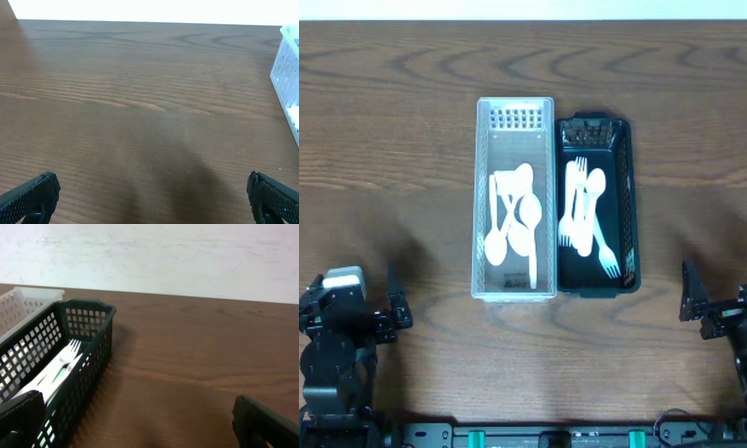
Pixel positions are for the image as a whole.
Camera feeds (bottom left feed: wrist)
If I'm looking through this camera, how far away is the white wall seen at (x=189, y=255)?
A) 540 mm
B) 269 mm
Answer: A
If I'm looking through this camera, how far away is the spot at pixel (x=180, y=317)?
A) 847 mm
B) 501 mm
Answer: B
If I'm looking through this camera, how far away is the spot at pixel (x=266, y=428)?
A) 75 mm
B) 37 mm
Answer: A
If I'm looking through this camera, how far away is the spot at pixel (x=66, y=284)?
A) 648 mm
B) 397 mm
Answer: A
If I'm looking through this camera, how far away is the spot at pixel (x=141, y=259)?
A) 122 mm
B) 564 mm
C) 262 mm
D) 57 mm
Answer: B
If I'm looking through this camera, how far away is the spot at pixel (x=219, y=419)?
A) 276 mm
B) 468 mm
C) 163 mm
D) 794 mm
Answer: A
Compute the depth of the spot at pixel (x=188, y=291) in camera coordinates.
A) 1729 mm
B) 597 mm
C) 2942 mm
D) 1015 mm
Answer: B
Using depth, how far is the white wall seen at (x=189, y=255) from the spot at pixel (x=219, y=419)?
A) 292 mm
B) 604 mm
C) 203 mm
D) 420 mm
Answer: D
